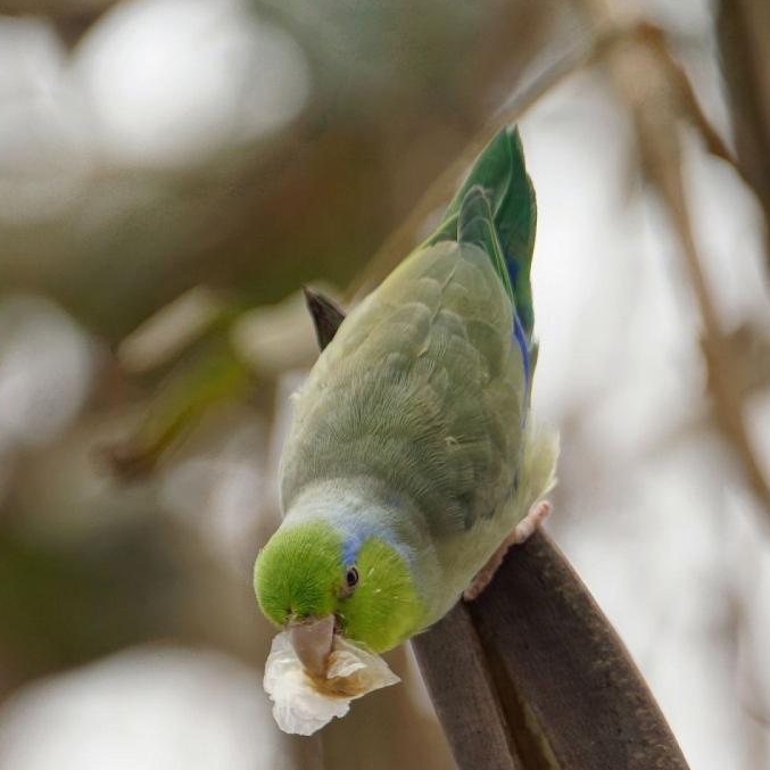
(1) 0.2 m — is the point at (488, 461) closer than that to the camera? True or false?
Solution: False
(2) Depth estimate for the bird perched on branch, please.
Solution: About 0.427 m
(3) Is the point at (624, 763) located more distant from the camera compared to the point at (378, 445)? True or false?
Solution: False
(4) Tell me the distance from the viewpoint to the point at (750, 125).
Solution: About 0.449 m
